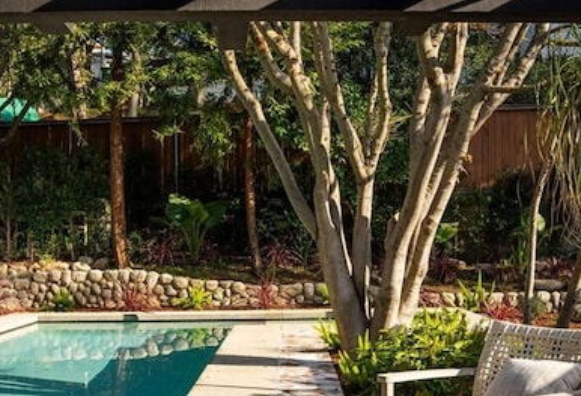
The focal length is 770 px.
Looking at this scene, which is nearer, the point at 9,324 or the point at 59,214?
the point at 9,324

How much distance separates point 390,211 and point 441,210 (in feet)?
23.4

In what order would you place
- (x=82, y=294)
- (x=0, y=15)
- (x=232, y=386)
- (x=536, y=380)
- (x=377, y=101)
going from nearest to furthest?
(x=0, y=15)
(x=536, y=380)
(x=232, y=386)
(x=377, y=101)
(x=82, y=294)

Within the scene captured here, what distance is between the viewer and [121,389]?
730 cm

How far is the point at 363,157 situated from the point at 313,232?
0.84m

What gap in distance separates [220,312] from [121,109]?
4.22 meters

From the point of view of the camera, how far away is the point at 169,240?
1383 centimetres

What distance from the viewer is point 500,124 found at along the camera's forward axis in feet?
45.2

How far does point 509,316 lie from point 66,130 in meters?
9.10

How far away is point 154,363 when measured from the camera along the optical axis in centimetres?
857

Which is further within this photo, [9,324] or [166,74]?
[166,74]

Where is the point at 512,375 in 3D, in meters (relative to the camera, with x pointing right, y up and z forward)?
(1.17, -0.94, 4.11)

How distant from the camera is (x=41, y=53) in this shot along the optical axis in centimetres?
1303

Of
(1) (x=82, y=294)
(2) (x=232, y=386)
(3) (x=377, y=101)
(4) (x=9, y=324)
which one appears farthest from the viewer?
(1) (x=82, y=294)

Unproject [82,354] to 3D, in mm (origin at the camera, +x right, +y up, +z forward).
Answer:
(-2585, -1940, 9277)

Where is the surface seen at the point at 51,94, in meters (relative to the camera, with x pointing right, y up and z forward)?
(-4.08, 1.78, 13.03)

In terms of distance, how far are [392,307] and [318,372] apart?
0.90 m

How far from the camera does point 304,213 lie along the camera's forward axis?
7245 mm

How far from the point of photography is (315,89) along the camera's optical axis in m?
12.9

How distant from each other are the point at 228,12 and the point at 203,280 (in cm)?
1001

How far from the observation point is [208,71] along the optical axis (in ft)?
42.0

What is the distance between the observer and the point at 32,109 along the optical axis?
14.9 m

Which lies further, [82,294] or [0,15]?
[82,294]
